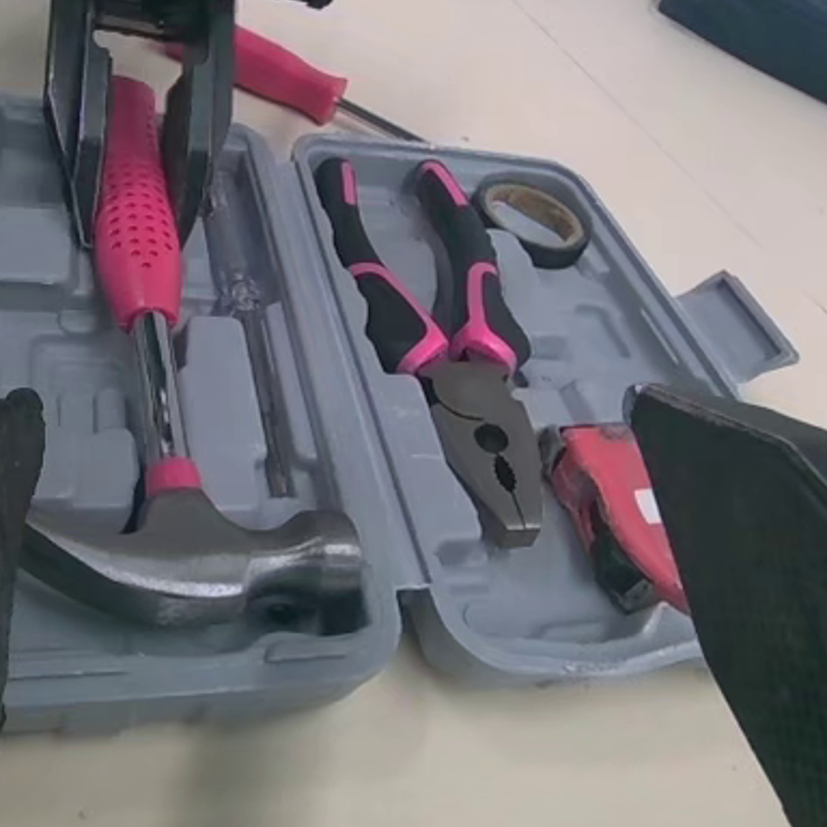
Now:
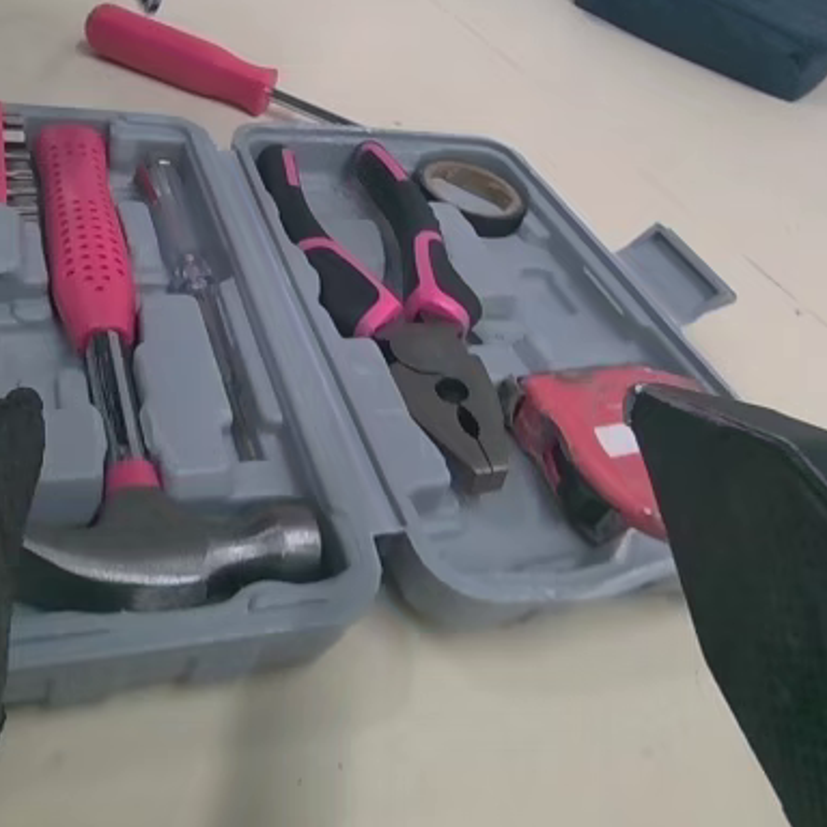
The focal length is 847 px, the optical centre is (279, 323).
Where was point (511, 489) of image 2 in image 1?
[543, 545]
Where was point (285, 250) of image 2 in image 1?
[335, 275]
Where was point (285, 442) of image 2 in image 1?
[317, 481]
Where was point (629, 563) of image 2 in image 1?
[657, 640]
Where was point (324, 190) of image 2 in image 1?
[381, 207]
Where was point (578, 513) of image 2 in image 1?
[609, 577]
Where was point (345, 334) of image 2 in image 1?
[388, 370]
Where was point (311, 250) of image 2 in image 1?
[361, 276]
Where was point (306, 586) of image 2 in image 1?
[325, 640]
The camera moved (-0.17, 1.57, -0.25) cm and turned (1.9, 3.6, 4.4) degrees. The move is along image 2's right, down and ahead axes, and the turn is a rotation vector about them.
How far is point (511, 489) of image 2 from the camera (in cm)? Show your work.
Match in image 1: (543, 545)
Lens distortion: small
Without the rotation = (543, 545) rotated by (-1.9, -3.6, -4.4) degrees = (505, 552)
Parallax in y = 552 − 489 = 63 px
Pixels from centre = 552 − 323 = 229 px
Depth = (focal length × move down − pixels from centre × move ahead) / parallax = (847 × 1.57 − 229 × (-0.25)) / 63 = (1329.79 − (-57.25)) / 63 = 1387.04 / 63 = 22.0 cm
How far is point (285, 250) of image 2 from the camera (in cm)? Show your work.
Match in image 1: (335, 275)
Lens distortion: small
Without the rotation = (335, 275) rotated by (-1.9, -3.6, -4.4) degrees = (279, 301)
Parallax in y = 301 − 250 = 51 px
Pixels from centre = 301 − 323 = -22 px
Depth = (focal length × move down − pixels from centre × move ahead) / parallax = (847 × 1.57 − (-22) × (-0.25)) / 51 = (1329.79 − 5.5) / 51 = 1324.29 / 51 = 26.0 cm
